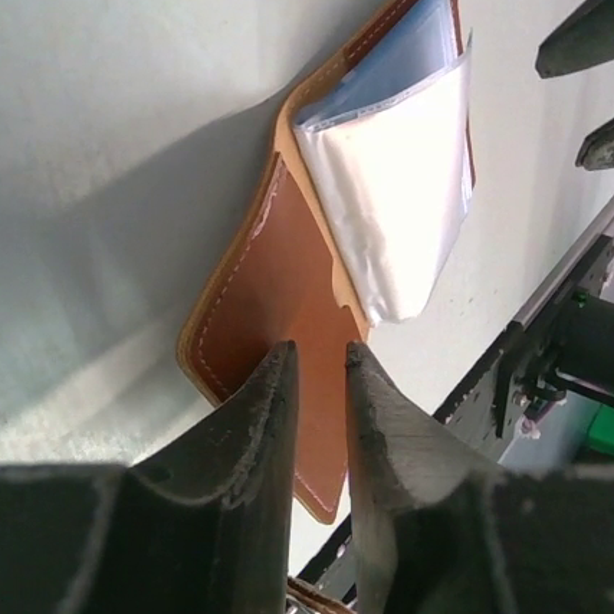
range to the card holder at (279, 295) from gripper tips = 2 centimetres
